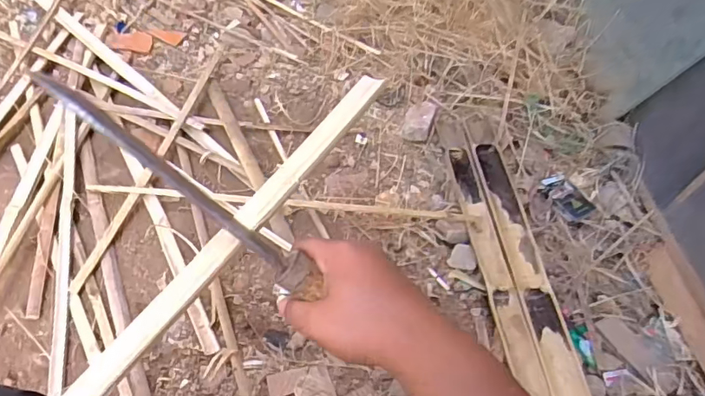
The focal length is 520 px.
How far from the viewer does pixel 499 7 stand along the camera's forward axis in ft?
4.914

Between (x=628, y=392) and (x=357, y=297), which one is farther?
(x=628, y=392)

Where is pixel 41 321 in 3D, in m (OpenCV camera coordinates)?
(-0.519, 0.204, 0.803)

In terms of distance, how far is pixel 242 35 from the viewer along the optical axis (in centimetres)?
143.5

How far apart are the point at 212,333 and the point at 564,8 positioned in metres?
1.432

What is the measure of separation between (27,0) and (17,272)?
90.4 cm

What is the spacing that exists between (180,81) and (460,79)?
27.57 inches

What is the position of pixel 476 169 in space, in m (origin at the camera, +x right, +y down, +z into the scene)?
(0.256, -0.058, 1.166)

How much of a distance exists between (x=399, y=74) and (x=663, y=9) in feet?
2.100

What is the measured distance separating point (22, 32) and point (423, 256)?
1184mm

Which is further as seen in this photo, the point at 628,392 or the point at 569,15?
the point at 569,15

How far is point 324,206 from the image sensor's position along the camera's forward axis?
3.535 feet

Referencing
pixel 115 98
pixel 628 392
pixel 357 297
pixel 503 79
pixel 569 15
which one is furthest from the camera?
pixel 569 15

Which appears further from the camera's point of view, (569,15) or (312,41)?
(569,15)

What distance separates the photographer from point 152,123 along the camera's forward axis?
3.798 feet

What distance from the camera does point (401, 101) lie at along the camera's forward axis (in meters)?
1.380

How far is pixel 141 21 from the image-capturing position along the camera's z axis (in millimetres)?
1393

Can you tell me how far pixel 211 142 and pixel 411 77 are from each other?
22.17 inches

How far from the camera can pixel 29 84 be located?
3.795 ft

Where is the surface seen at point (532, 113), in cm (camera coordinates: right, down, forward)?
(41.4, -19.4, 132.4)

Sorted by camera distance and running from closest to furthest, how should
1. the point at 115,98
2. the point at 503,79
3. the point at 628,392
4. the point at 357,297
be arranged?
1. the point at 357,297
2. the point at 628,392
3. the point at 115,98
4. the point at 503,79

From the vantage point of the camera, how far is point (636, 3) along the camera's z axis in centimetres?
150.6

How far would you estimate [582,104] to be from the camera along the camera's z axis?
139.8 cm
